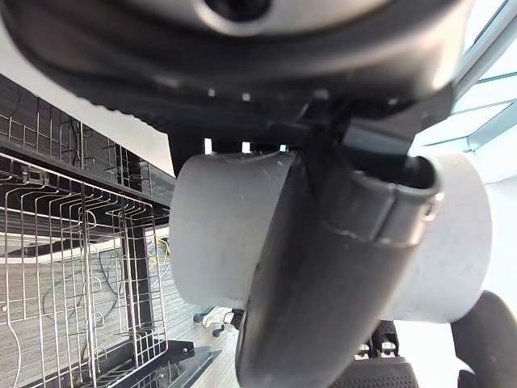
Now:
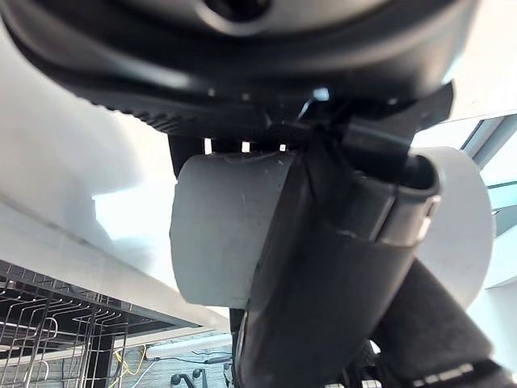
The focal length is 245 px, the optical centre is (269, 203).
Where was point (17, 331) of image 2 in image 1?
[61, 222]
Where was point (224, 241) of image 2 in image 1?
moved
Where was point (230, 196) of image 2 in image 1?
moved
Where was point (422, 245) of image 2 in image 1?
hidden
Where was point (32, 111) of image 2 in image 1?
out of view
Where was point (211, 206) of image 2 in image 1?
moved
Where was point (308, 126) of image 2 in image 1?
on the gripper
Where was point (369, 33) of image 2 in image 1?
on the gripper
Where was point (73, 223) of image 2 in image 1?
hidden
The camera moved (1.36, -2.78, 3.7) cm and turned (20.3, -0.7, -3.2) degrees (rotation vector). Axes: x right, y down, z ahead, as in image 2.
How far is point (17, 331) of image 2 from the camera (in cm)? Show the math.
In image 1: (61, 222)
Lens distortion: small
Without the rotation = (61, 222) rotated by (-20.3, 0.7, 3.2) degrees = (45, 302)
Disparity in y = 302 − 331 = -29 px
Pixels from centre = 302 − 203 = 99 px
Depth = (focal length × move down − pixels from centre × move ahead) / disparity = (245 × (-2.78) − 99 × 3.7) / (-29) = (-681.1 − 366.3) / (-29) = -1047.4 / (-29) = 36.1 cm
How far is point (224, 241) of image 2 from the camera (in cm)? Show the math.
In image 1: it moved, so can't triangulate
Estimated depth ≈ 8.1 cm
